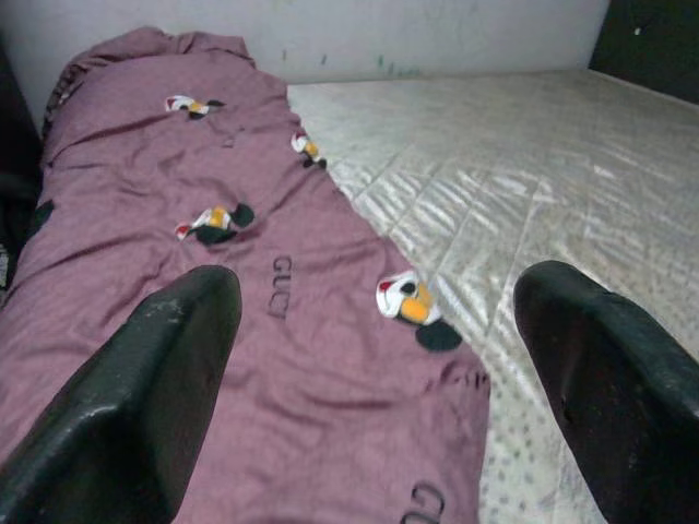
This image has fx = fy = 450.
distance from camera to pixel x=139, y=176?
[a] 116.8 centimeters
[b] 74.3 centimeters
b

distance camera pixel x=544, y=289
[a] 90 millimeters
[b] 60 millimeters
a

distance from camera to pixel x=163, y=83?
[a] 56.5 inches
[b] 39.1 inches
b

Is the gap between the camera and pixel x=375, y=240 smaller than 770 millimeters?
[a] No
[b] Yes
b

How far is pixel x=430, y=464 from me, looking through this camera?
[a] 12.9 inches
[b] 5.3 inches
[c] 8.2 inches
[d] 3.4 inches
a

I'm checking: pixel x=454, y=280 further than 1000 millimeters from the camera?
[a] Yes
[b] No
b

